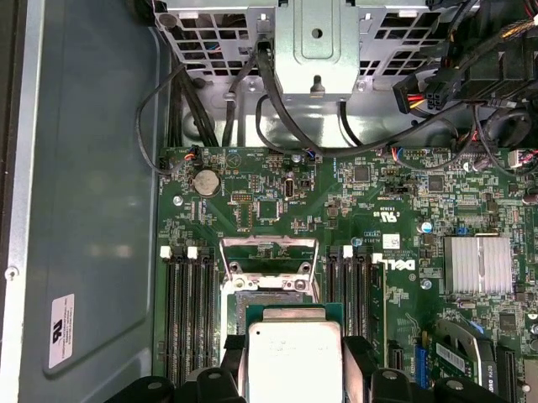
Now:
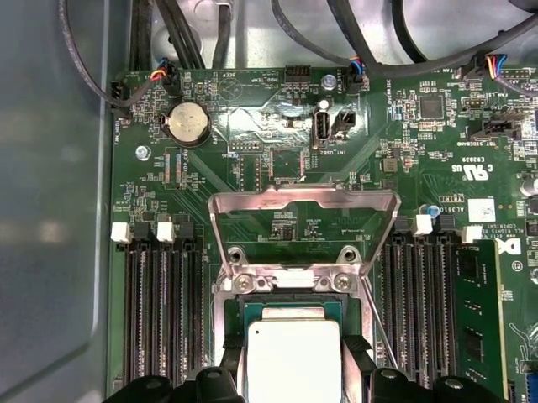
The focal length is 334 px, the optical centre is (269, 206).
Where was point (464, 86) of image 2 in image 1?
[383, 161]
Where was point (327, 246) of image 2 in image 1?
[292, 262]
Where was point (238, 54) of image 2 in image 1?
[239, 132]
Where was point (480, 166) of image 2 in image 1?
[391, 213]
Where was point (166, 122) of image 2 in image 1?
[193, 182]
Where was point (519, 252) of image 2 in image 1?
[413, 268]
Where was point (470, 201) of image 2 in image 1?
[384, 235]
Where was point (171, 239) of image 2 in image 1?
[195, 257]
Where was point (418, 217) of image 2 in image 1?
[345, 247]
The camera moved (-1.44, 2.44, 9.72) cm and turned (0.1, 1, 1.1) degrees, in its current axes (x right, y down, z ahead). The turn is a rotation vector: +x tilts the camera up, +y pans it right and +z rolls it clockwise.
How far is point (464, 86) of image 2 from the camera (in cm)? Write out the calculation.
In image 1: (383, 161)
Lens distortion: small
Corrected for the turn = (383, 161) rotated by (-0.1, -1, -1.1) degrees = (376, 160)
Shift in x = 376 − 464 = -88 px
Pixels from centre = 376 − 269 = 107 px
Depth = (focal length × move right − pixels from centre × move ahead) ÷ shift = (334 × (-1.44) − 107 × 9.72) ÷ (-88) = (-480.96 − 1040.04) ÷ (-88) = -1521 ÷ (-88) = 17.3 cm
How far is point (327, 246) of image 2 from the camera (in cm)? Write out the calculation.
In image 1: (292, 262)
Lens distortion: small
Corrected for the turn = (292, 262) rotated by (-0.1, -1, -1.1) degrees = (287, 262)
Shift in x = 287 − 327 = -40 px
Pixels from centre = 287 − 269 = 18 px
Depth = (focal length × move right − pixels from centre × move ahead) ÷ shift = (334 × (-1.44) − 18 × 9.72) ÷ (-40) = (-480.96 − 174.96) ÷ (-40) = -655.92 ÷ (-40) = 16.4 cm
